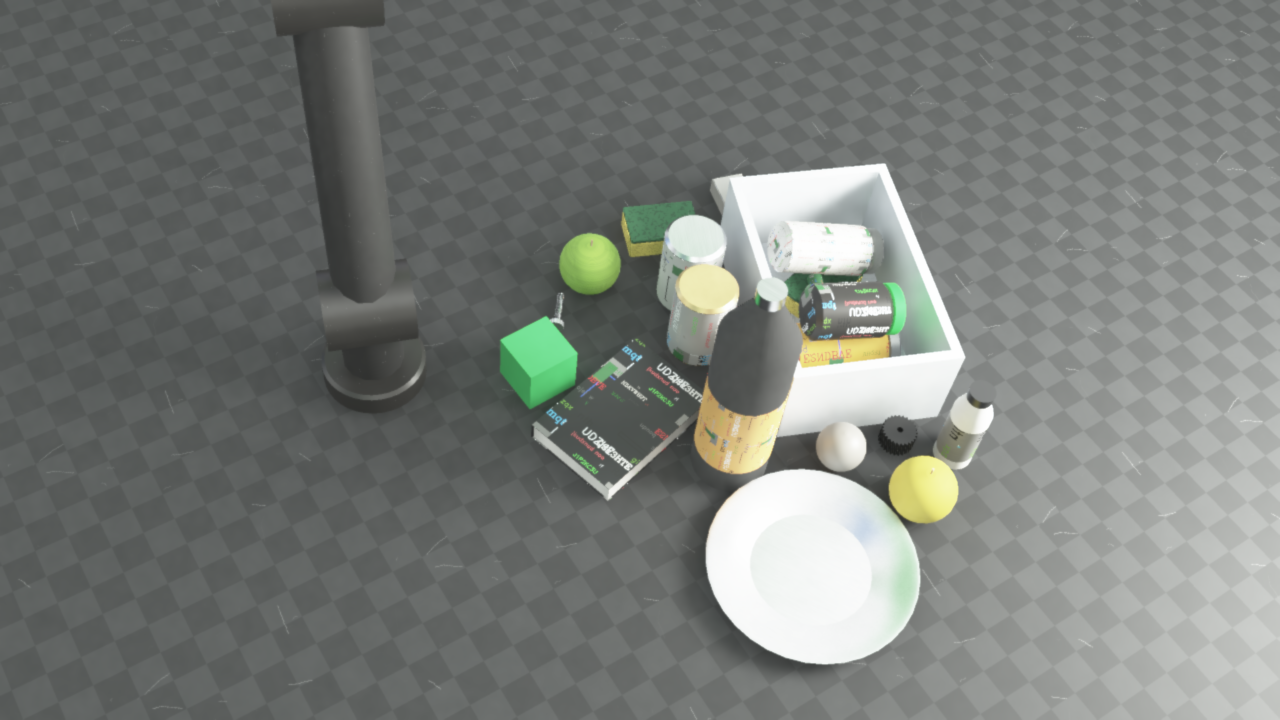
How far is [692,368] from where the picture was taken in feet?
5.408

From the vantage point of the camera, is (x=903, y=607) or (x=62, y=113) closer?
(x=903, y=607)

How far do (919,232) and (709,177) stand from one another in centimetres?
28.7

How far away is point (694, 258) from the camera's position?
1607 millimetres

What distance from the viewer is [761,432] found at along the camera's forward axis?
1458 millimetres

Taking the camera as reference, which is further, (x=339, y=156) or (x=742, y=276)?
(x=742, y=276)

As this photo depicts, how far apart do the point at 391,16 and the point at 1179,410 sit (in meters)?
1.192

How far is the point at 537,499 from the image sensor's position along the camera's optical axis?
5.004ft

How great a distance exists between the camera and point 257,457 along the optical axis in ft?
5.008

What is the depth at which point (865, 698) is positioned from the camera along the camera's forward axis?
1.420m

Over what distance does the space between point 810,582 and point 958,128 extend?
0.766 m

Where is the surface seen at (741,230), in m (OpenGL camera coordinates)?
(0.122, 0.155, -1.648)

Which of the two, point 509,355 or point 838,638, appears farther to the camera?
point 509,355

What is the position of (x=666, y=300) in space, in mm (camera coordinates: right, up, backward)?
(32, 73, -1683)

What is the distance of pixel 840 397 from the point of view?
5.109 feet

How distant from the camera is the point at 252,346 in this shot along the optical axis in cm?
161.3

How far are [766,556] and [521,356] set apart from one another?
355mm
